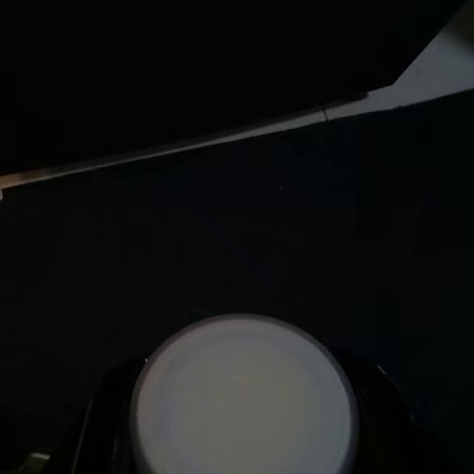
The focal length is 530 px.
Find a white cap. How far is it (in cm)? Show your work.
Pixel: (244, 415)
Edge pixels: (133, 440), (356, 440)
Size in pixels = 356 - 133 = 223 px
True size ~ 3.1 cm
Depth = focal length * true size / size in pixels = 530 * 3.1 / 223 = 7.4 cm
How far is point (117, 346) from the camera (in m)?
0.641
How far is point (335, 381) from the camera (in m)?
0.078
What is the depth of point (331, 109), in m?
0.712
